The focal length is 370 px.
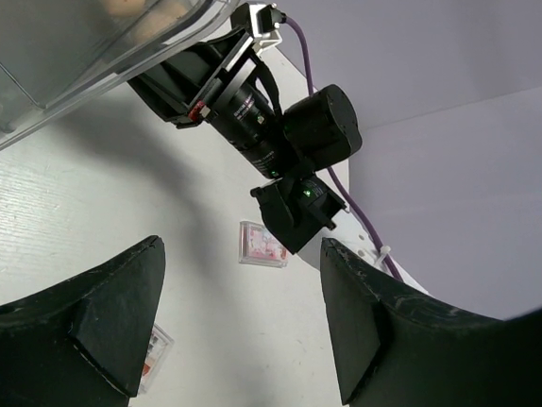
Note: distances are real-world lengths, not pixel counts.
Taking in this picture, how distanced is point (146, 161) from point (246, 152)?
140 mm

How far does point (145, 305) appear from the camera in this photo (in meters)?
0.123

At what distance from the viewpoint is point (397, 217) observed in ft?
3.024

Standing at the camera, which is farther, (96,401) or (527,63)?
(527,63)

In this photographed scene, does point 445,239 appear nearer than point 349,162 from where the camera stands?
Yes

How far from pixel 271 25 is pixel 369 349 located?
1.182 feet

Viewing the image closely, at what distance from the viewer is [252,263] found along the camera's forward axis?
0.585 m

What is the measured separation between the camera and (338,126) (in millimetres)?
335

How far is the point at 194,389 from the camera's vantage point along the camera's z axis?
0.453 meters

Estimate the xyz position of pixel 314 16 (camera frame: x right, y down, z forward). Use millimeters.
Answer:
(79, -339, 673)

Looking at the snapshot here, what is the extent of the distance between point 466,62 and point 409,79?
0.113 metres

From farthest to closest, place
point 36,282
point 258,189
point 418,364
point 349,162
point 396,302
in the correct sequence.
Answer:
point 349,162
point 258,189
point 36,282
point 396,302
point 418,364

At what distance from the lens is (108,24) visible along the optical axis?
260 millimetres

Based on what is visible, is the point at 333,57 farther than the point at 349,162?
No

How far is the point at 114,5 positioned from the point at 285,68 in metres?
0.534

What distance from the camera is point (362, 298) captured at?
0.089m

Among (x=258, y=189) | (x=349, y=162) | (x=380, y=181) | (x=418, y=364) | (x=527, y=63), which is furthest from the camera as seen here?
(x=349, y=162)

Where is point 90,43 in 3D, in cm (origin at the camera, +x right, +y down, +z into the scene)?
(-12.3, -10.9, 24.6)

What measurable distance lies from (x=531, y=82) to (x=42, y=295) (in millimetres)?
992

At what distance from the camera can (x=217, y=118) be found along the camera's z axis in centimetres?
33.6

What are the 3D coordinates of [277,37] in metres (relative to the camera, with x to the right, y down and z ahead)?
(0.006, -0.173, 0.386)

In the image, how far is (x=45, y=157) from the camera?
345 mm

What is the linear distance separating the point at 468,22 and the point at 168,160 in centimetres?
59.0
